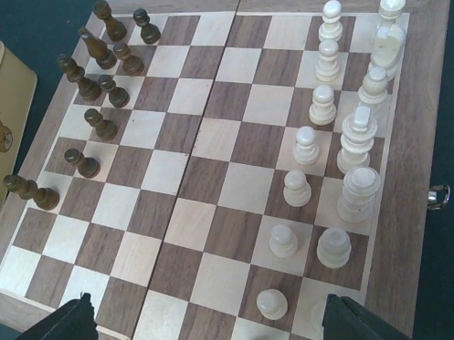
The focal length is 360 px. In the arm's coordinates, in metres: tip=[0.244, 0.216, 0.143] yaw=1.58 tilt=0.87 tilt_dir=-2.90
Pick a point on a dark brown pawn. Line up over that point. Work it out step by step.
Dark brown pawn: pixel (45, 197)
Spot straight below the gripper: (262, 328)
Error right in the picture: about -0.148 m
Error up in the picture: about 0.088 m
Picture right, in the arm's axes = (cos(yaw), sin(yaw)) = (cos(1.58), sin(1.58)) = (-0.009, 1.000)
Picture up, in the arm's axes = (-sin(yaw), cos(yaw)) = (-1.000, -0.009)
Move = error right * picture right + error up * picture up = -0.148 * (-0.009, 1.000) + 0.088 * (-1.000, -0.009) = (-0.087, -0.149) m
Goal = tip + move = (0.244, 0.216) + (-0.087, -0.149) = (0.157, 0.067) m
Length of the move = sqrt((-0.087)^2 + (-0.149)^2) = 0.173 m
Lined up before the move (within 0.02 m)? 0.173 >= 0.02, so no
